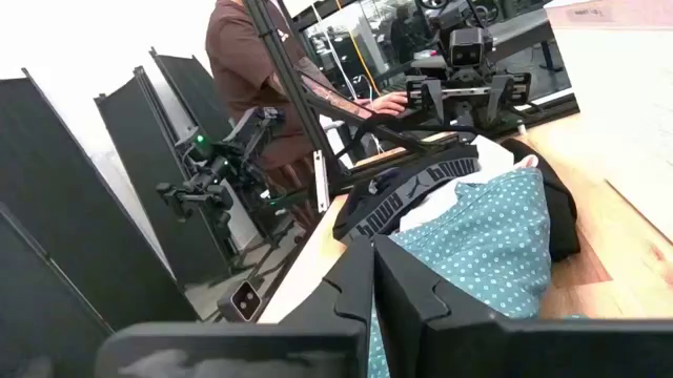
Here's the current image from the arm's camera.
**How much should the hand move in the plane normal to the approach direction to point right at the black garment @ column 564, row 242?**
right by 20.1 cm, then down by 10.8 cm

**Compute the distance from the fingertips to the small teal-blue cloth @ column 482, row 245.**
19.7 cm

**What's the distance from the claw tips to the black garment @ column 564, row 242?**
29.8 cm

